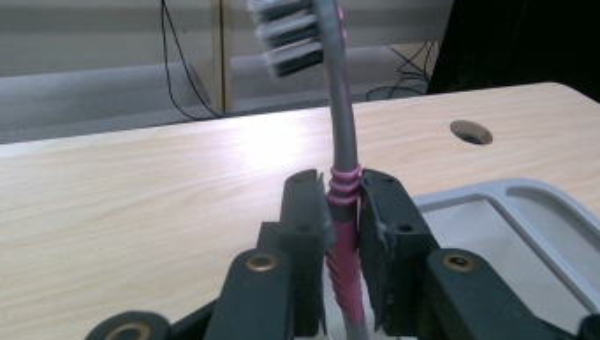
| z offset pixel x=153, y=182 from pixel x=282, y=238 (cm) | 24.3 |
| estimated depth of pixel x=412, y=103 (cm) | 47.5 |
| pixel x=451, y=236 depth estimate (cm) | 19.5 |
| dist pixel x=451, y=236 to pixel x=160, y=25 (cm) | 128.6 |
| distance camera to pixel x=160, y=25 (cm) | 125.0 |
